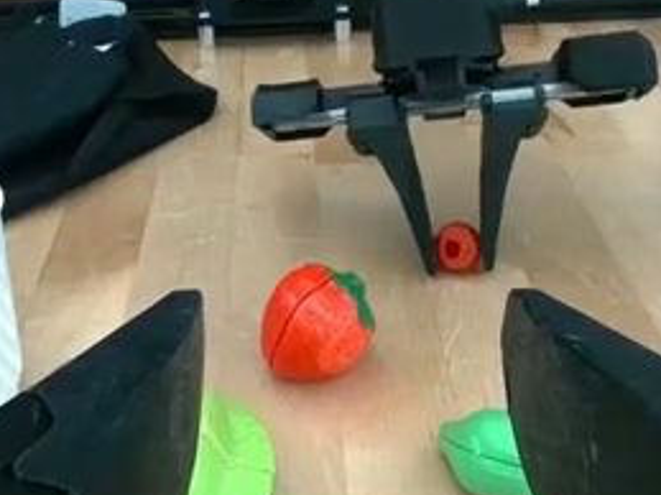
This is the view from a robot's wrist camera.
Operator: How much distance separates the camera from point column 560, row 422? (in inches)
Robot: 3.6in
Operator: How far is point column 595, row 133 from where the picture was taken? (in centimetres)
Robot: 51.7cm
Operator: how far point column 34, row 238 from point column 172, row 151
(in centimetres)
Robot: 10.8cm
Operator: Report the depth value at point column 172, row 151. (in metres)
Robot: 0.500m
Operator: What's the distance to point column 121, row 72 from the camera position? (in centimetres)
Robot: 52.4cm
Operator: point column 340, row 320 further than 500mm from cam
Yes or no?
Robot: no
